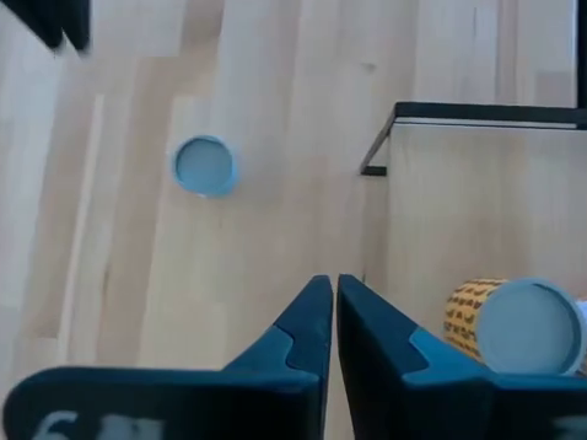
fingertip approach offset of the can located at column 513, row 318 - 4.2 inches
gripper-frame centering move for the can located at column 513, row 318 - 4.8 inches right, 3.1 inches down
